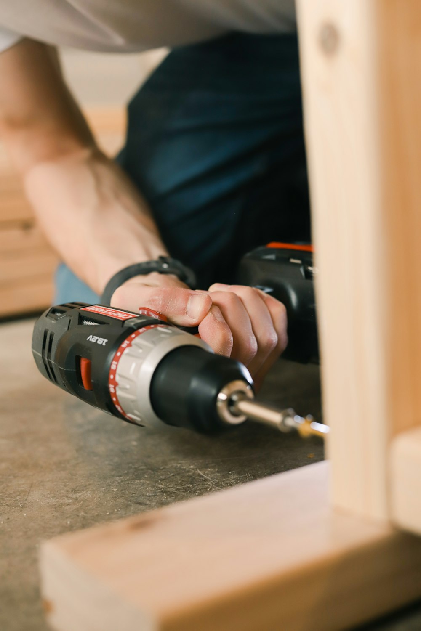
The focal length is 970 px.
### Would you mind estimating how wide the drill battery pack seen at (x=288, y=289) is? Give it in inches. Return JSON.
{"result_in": 2.5}

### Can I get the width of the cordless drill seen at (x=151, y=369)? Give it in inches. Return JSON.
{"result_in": 2.9}

